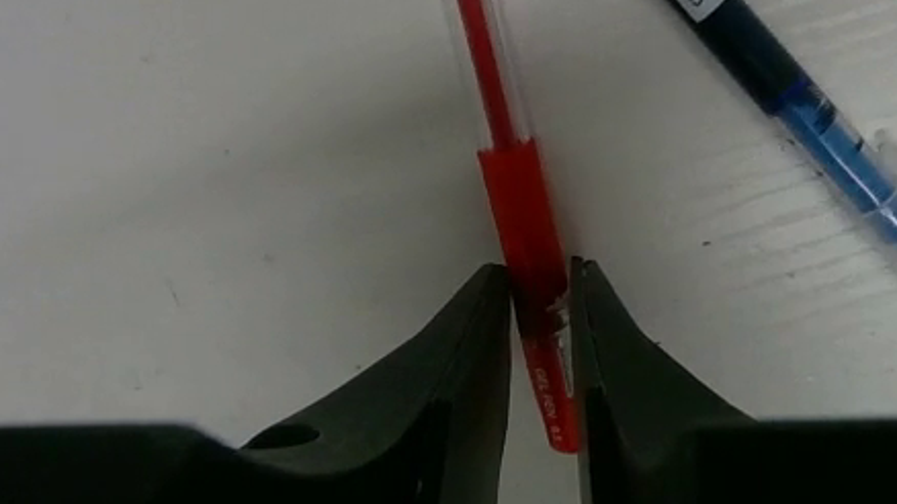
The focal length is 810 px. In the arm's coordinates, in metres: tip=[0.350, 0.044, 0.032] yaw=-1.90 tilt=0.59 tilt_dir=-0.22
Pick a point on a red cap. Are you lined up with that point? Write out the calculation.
Red cap: pixel (513, 169)
Going straight down, the gripper lands at: (540, 278)
Offset right in the image ≈ -0.004 m
Offset up in the image ≈ 0.022 m
Image right, in the arm's axes = (cos(yaw), sin(yaw)) = (cos(-1.90), sin(-1.90)) = (-0.323, -0.946)
Image up, in the arm's axes = (-sin(yaw), cos(yaw)) = (0.946, -0.323)
Move = offset right × image right + offset up × image up = -0.004 × (-0.323, -0.946) + 0.022 × (0.946, -0.323) = (0.022, -0.003) m
New position = tip + move = (0.350, 0.044) + (0.022, -0.003) = (0.372, 0.041) m
Distance to move = √(0.022² + (-0.003)²) = 0.022 m
Lined up (within 0.02 m)? 0.022 ≥ 0.02, so no
